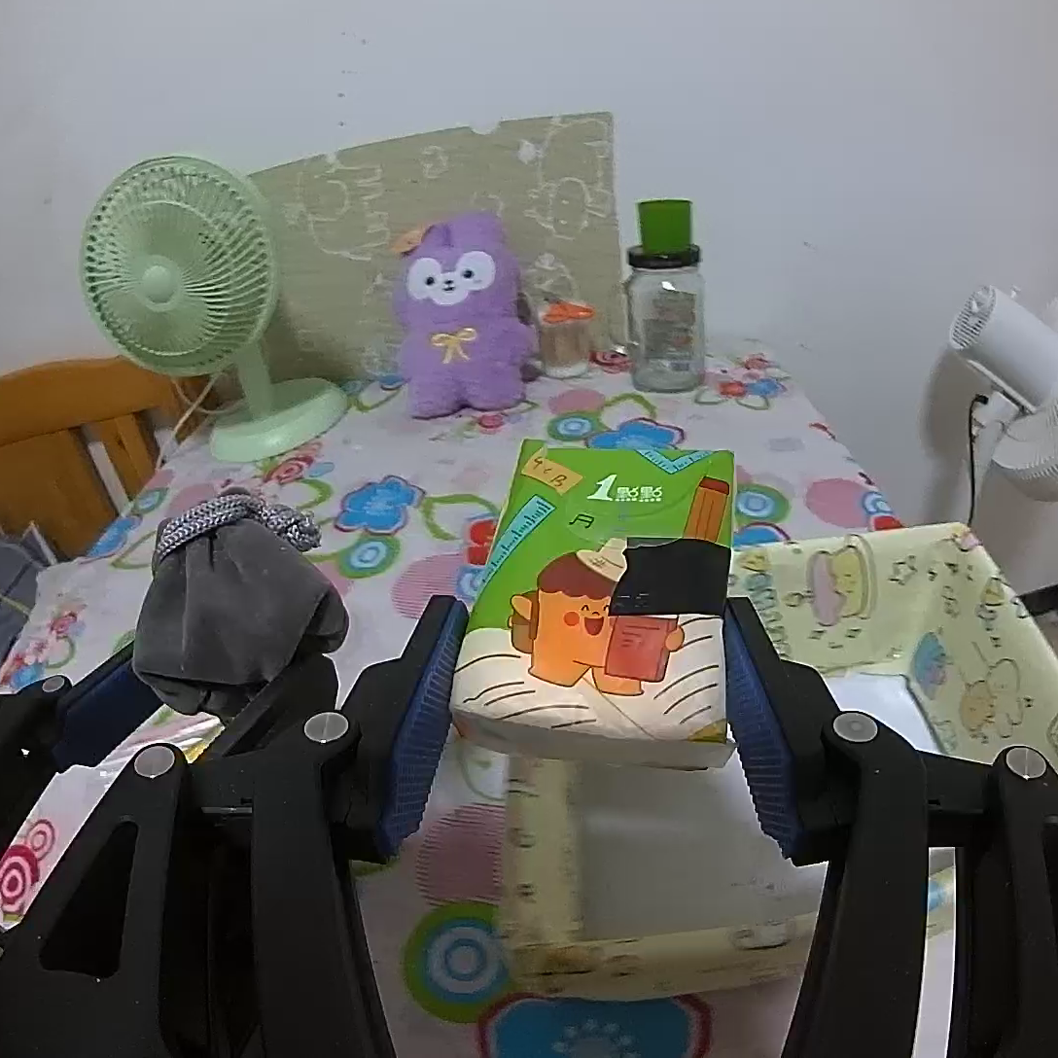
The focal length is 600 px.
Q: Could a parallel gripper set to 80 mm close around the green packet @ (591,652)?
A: yes
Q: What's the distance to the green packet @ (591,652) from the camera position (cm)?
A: 10.4
